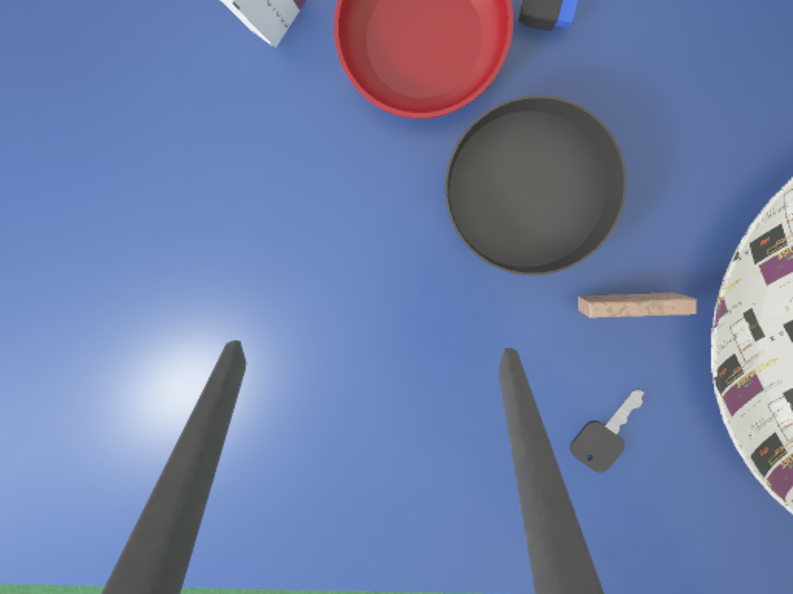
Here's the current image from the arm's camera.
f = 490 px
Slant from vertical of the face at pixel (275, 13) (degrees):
0
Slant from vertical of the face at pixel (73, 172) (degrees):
90
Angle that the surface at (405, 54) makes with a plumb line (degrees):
90
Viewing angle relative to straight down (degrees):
10
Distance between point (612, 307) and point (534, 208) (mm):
71
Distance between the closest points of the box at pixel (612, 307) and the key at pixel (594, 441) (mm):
50
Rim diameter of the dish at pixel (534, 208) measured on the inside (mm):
93
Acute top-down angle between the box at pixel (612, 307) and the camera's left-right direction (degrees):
3
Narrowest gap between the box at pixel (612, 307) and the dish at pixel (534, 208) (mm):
23
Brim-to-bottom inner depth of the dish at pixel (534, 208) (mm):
25
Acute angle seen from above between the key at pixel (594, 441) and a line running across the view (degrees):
55
